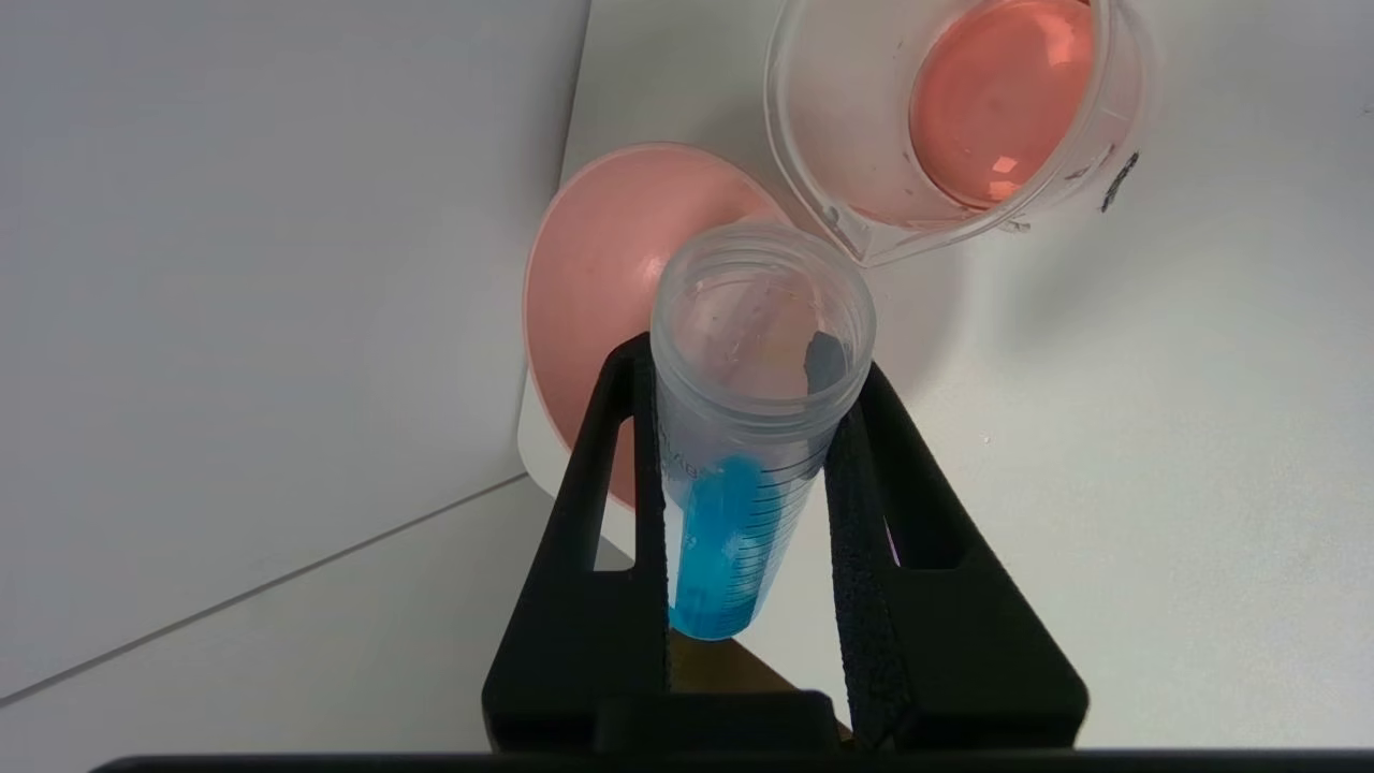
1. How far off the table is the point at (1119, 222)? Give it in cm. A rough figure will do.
0 centimeters
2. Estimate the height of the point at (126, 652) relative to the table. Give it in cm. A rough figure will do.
22 centimeters
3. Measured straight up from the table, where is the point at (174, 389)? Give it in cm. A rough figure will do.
19 centimeters
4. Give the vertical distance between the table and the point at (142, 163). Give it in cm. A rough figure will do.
20 centimeters
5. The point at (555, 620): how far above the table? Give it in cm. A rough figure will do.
24 centimeters
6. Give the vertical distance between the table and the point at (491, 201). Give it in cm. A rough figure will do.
5 centimeters
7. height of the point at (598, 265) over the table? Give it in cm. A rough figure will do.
5 centimeters
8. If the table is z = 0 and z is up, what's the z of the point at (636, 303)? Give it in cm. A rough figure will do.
3 centimeters
